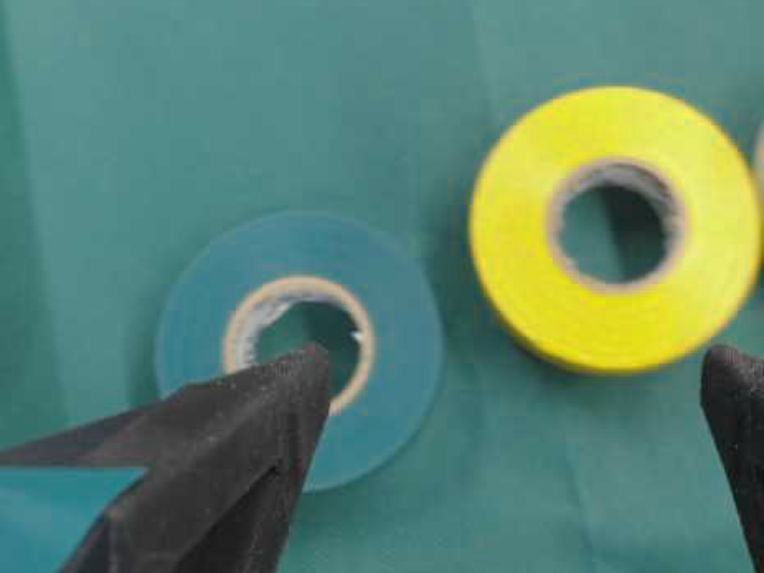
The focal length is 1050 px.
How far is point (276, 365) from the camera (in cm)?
14.8
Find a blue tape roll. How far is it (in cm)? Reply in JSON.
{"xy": [266, 250], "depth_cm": 26.8}
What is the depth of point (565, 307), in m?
0.26
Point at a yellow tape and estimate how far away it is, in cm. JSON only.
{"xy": [626, 137], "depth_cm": 27.1}
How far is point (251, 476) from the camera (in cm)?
13.2
